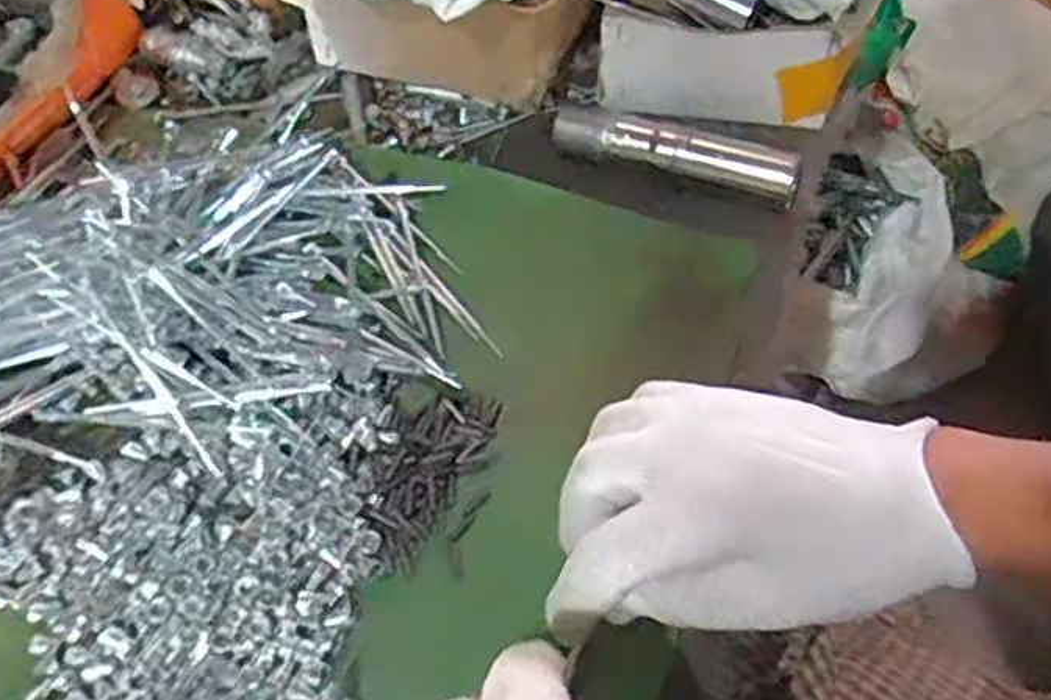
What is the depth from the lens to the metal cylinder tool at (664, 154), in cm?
46.0
